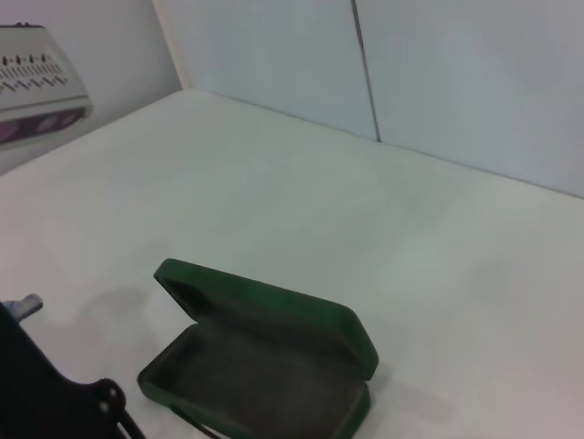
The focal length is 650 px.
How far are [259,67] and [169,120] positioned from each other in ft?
0.54

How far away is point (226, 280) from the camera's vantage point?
1.397 ft

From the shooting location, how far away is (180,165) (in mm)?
786

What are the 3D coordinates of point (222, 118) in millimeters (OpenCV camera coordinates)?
(-93, -136, 879)

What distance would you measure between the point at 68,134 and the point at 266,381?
24.01 inches

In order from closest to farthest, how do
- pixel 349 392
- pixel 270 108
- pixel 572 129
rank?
pixel 349 392
pixel 572 129
pixel 270 108

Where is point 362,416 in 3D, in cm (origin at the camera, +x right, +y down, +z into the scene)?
(4.5, 12.4, 40.7)

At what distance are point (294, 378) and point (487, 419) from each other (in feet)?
0.42

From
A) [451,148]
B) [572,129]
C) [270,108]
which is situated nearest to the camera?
[572,129]

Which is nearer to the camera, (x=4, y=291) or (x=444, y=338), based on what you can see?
(x=444, y=338)

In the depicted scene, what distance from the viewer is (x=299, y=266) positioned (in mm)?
564

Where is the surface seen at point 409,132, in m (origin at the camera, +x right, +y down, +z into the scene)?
(0.121, -0.089, 0.664)

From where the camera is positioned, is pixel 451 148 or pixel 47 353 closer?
pixel 47 353

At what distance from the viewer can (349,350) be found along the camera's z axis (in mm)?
390

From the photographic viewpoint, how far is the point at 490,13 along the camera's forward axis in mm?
512

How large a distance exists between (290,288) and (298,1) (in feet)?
1.07

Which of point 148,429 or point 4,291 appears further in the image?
point 4,291

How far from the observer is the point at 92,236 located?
0.69 m

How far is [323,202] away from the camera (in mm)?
643

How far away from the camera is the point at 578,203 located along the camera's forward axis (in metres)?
0.54

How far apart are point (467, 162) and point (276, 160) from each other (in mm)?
221

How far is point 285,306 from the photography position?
394 millimetres

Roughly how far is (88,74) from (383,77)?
464 millimetres
